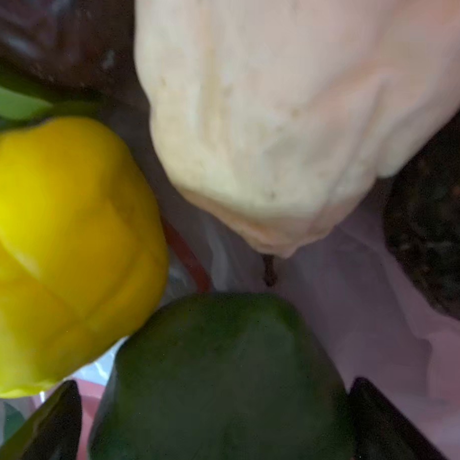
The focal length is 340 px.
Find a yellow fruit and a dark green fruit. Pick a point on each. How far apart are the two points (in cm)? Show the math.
Yellow fruit: pixel (9, 262), depth ≈ 6.9 cm
Dark green fruit: pixel (221, 430), depth ≈ 7.1 cm
Difference in the image plane ≈ 5.5 cm
Depth difference = 7.1 - 6.9 = 0.2 cm
Distance = √(difference in the image plane² + depth difference²) = √(5.5² + 0.2²) = 5.5 cm
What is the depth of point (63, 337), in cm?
7.4
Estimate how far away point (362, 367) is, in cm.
11.6
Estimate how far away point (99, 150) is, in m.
0.083
